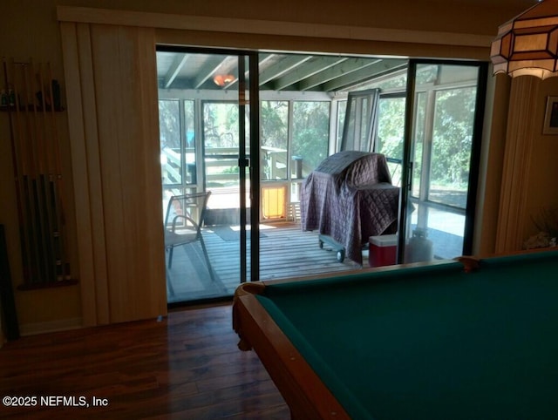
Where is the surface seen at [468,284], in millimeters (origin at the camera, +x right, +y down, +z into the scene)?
(850, 334, 1957)

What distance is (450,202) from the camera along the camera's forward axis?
4.29 meters

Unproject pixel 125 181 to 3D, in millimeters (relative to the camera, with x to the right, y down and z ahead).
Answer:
(-1095, -203, 3125)

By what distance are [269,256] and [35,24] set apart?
327 centimetres

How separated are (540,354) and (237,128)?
2.67 m

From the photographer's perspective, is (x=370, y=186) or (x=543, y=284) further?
(x=370, y=186)

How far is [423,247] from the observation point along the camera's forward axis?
171 inches

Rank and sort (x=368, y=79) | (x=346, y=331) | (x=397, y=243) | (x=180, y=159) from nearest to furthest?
1. (x=346, y=331)
2. (x=180, y=159)
3. (x=397, y=243)
4. (x=368, y=79)

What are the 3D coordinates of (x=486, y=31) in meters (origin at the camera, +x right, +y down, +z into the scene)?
(1.81, -1.56, 3.83)

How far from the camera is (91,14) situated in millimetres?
2826

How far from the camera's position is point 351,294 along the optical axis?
182 centimetres

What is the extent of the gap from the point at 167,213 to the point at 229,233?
0.55 meters

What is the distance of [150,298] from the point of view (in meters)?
3.34

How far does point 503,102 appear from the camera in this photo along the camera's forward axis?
397 centimetres

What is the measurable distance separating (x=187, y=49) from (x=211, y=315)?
2.03 metres

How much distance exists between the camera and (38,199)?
9.68ft

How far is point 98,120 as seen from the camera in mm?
2982

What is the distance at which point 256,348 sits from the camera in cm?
150

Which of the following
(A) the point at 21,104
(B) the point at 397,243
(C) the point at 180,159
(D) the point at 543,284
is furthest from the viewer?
(B) the point at 397,243

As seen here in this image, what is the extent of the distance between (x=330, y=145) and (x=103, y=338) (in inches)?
207

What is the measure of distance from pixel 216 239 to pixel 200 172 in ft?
1.99

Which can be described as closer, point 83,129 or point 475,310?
point 475,310
